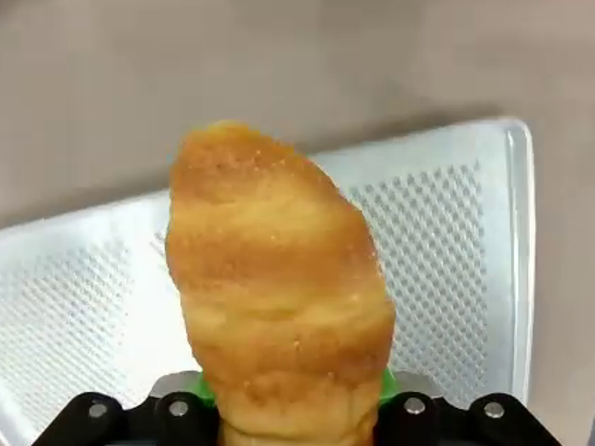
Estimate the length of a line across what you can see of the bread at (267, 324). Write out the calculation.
Physical span ≈ 4.2 cm
Edges: (190, 344), (387, 294)
Span in the image = √((387 - 190)² + (344 - 294)²) = 203 px
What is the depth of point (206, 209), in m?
0.100
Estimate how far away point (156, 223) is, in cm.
28.5
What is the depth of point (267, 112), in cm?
26.9
